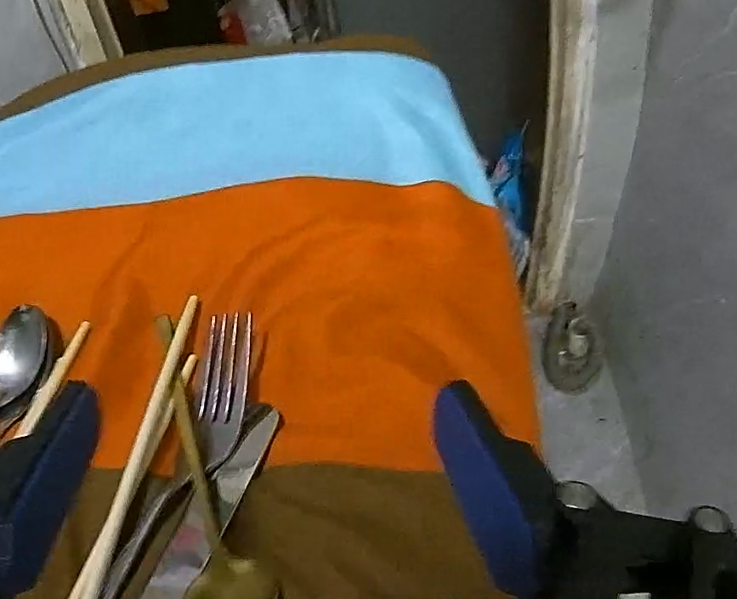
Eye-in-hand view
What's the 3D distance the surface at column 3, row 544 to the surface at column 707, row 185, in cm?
approx. 76.5 centimetres

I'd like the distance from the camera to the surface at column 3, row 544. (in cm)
approx. 6.0 centimetres

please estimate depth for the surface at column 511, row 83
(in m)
approx. 1.122 metres

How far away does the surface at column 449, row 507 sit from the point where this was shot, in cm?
approx. 16.0 centimetres

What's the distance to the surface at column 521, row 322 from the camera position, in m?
approx. 0.240 metres

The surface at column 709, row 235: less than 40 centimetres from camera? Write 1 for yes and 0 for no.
0

